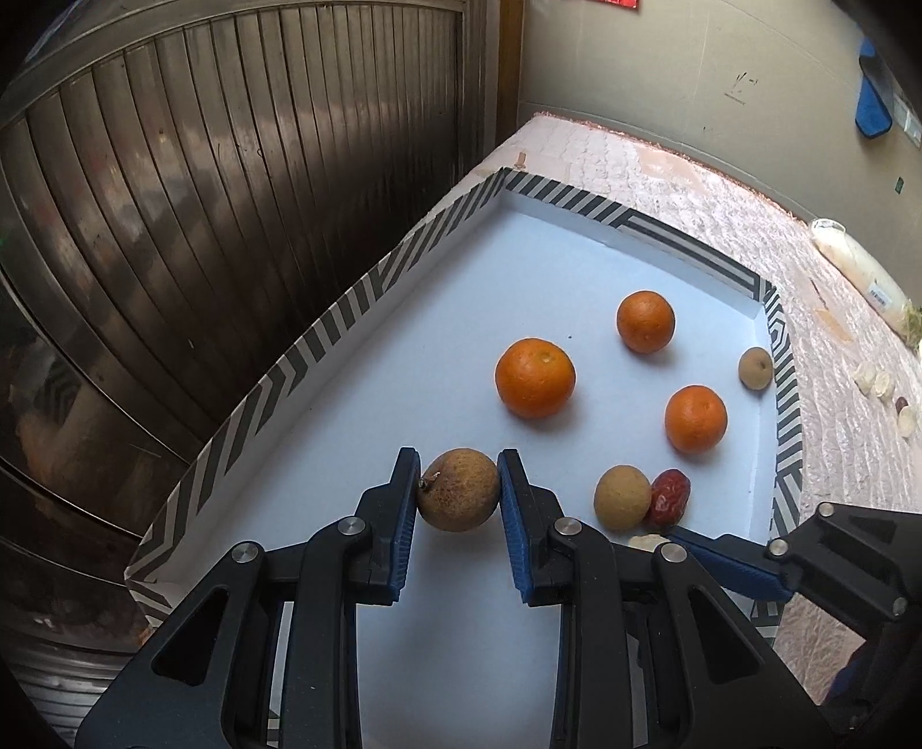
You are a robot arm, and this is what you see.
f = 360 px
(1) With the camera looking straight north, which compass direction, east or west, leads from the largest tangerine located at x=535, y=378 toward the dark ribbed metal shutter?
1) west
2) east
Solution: 1
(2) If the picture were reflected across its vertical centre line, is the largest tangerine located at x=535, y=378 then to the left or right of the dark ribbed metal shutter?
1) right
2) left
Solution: 2
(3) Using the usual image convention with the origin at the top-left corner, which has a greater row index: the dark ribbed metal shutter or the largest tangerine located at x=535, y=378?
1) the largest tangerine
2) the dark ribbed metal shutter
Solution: 1
